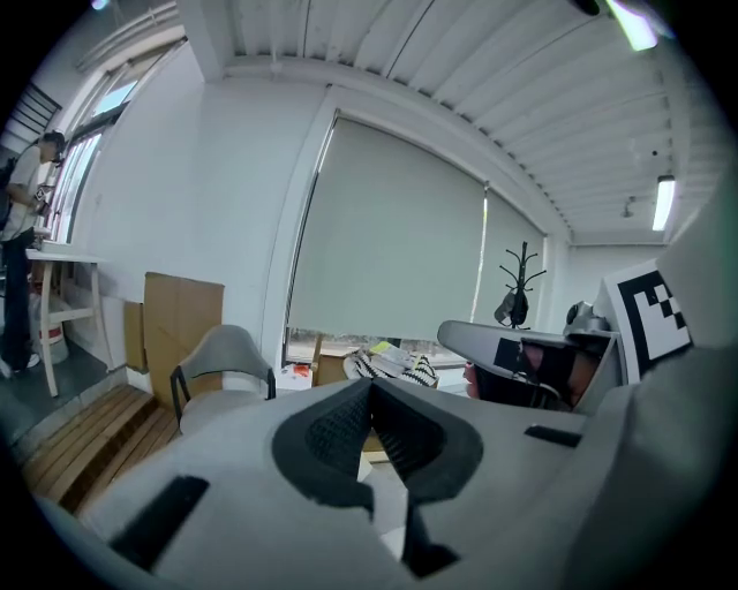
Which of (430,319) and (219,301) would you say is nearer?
(219,301)

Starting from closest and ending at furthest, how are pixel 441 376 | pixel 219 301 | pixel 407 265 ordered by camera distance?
1. pixel 219 301
2. pixel 407 265
3. pixel 441 376

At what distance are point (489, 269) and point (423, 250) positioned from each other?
0.906 m

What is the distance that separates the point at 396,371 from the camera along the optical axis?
0.810 metres

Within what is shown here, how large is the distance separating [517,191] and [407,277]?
195.8cm

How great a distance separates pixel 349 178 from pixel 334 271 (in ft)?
2.450

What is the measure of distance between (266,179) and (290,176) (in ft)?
0.475

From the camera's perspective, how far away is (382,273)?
1337 mm

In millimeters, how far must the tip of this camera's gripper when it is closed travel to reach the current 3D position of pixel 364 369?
815

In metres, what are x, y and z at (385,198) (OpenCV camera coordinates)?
(0.130, -0.795, 1.280)

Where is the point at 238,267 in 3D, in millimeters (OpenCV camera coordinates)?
(-771, -174, 871)

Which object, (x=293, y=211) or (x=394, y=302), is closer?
(x=293, y=211)

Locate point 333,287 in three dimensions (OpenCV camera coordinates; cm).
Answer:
(-25.9, -7.3, 124.3)

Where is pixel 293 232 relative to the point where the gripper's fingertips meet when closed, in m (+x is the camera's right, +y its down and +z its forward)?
(-0.458, -0.442, 0.835)

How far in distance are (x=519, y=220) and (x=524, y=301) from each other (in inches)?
59.03

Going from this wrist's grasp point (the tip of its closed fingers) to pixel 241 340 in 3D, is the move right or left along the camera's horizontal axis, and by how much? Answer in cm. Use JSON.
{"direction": "left", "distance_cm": 75.6}

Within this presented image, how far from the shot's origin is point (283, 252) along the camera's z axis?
929mm

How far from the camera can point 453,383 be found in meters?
1.477

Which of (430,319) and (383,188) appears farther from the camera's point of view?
(430,319)

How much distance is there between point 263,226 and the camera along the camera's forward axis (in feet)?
2.919

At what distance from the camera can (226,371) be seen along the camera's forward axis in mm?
891

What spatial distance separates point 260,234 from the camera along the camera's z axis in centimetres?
89.0

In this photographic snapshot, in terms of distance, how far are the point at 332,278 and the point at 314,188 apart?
2.257ft

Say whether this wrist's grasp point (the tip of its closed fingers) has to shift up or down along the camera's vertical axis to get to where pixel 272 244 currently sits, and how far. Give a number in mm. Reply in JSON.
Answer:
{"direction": "up", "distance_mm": 363}

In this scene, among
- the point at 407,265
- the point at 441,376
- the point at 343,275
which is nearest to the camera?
the point at 343,275

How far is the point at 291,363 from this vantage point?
49.41 inches

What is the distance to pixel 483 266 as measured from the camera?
1.655m
